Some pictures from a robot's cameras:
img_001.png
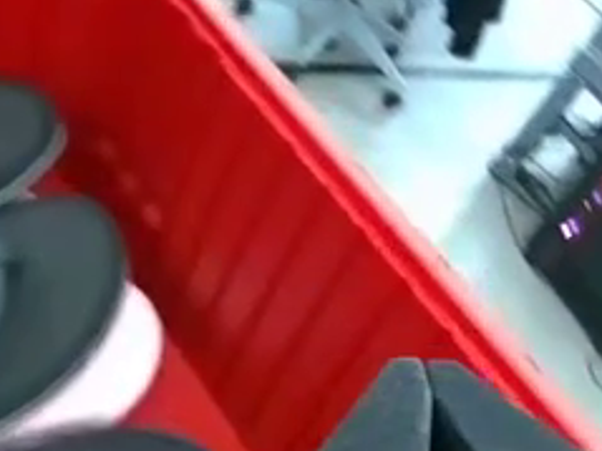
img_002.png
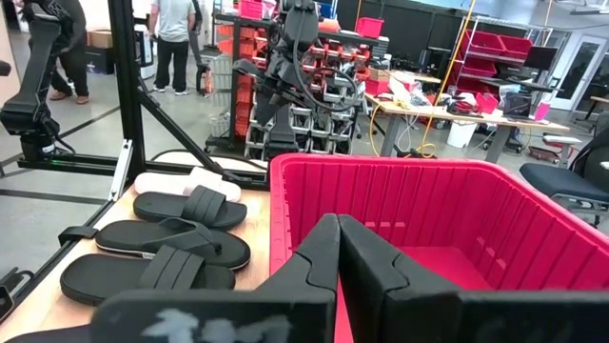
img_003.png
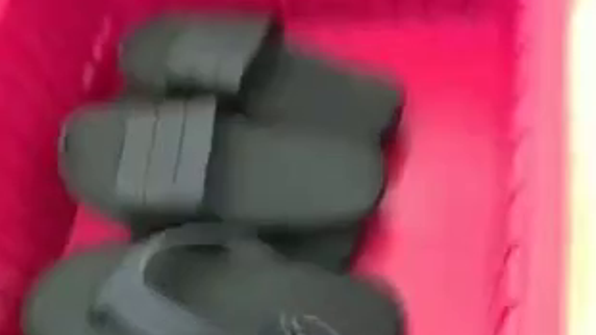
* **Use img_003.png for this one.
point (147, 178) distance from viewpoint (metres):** 0.48
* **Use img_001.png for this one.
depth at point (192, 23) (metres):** 0.47
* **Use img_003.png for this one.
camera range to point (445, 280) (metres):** 0.50
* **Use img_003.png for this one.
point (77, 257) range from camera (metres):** 0.47
